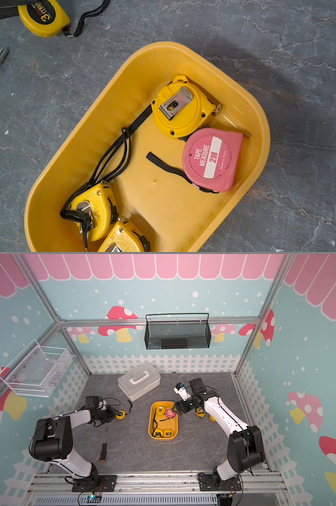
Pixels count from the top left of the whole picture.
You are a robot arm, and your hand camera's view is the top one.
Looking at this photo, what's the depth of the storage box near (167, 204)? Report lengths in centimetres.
Depth: 25.1 centimetres.

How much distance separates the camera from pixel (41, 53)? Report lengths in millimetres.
380 millimetres.

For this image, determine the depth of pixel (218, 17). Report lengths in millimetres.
288 millimetres.

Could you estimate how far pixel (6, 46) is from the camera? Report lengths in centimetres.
The depth is 41.5 centimetres.

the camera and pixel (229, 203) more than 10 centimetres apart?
yes

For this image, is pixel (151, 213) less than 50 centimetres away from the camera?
yes

